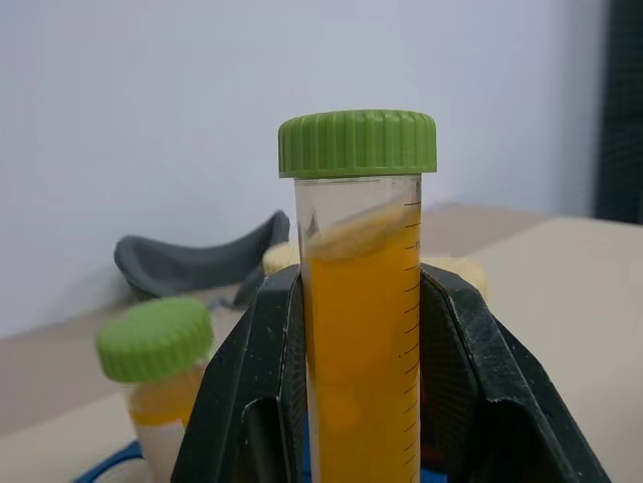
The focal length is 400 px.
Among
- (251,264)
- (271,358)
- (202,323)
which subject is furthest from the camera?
(251,264)

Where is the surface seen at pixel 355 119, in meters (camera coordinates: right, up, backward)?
(0.006, 0.022, -0.070)

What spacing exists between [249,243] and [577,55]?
0.86 m

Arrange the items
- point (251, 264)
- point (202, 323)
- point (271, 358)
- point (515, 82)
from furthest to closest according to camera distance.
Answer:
1. point (515, 82)
2. point (251, 264)
3. point (202, 323)
4. point (271, 358)

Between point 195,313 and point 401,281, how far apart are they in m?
0.08

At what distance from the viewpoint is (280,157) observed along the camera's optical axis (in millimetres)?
81

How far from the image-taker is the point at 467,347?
0.205ft

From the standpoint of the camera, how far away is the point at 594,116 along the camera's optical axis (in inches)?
36.89

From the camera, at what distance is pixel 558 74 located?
0.84 m

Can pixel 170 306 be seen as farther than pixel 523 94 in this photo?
No

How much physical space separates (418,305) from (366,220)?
0.02 m

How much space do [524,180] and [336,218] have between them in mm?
897

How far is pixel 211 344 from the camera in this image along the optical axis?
0.13 meters

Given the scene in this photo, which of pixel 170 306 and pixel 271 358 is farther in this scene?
pixel 170 306

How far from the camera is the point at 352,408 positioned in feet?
0.28

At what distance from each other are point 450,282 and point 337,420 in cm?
3.9

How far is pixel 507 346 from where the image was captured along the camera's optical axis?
0.205ft

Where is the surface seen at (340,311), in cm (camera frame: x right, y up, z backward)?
(0.4, -1.4, -8.0)

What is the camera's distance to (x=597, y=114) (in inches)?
37.10

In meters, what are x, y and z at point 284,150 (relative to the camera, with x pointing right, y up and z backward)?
(-0.007, 0.018, -0.079)

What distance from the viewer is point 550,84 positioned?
83.7 cm

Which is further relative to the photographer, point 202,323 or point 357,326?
point 202,323
